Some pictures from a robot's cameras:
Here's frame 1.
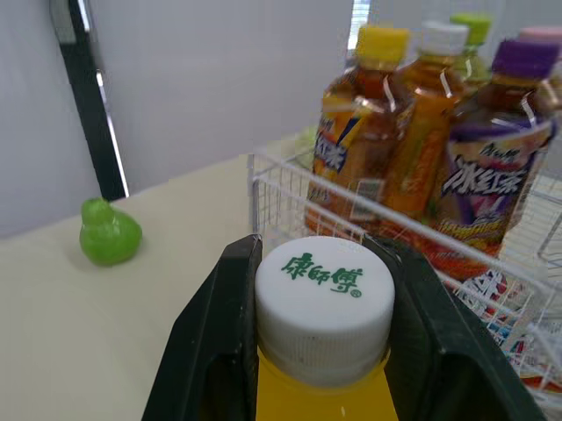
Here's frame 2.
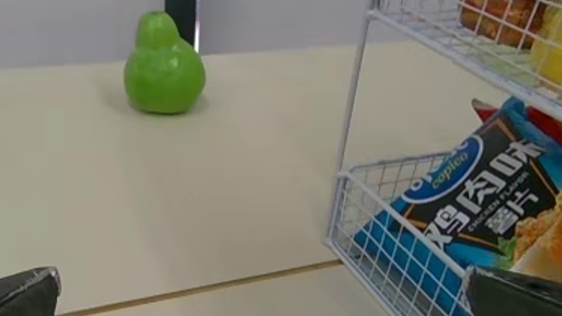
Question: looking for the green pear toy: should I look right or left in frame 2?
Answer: left

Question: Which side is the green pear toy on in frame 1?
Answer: left

